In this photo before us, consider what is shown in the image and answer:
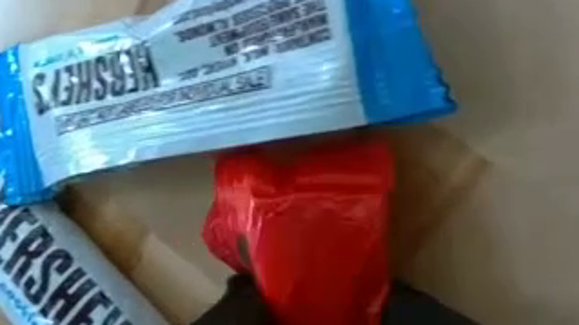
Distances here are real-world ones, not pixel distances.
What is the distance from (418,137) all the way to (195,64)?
0.129 feet

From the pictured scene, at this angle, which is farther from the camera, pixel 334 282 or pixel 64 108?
pixel 64 108

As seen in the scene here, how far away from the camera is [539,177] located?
0.308 ft

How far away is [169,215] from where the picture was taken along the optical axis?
121 millimetres

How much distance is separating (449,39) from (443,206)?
27 mm

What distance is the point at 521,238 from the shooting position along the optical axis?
0.096 m

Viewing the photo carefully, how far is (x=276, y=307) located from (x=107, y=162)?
4.2 cm

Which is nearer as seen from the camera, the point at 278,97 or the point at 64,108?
the point at 278,97

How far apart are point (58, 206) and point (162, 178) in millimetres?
28

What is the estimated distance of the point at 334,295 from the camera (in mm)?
88

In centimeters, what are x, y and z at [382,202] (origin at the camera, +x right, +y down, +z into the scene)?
(1.4, 0.6, 8.9)

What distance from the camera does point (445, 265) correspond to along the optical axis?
0.102 metres

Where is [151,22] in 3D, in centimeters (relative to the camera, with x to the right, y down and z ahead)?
(-2.5, -2.5, 10.5)

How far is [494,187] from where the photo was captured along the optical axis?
97 millimetres

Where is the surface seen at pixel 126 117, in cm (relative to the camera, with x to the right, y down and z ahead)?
(-2.9, -0.8, 10.5)

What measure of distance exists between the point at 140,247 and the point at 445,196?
2.55 inches

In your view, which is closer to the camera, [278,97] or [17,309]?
[278,97]

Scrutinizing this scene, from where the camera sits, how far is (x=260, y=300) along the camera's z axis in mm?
92

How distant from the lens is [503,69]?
0.307ft

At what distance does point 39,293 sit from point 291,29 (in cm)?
7.7

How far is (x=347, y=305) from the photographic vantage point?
3.48 inches
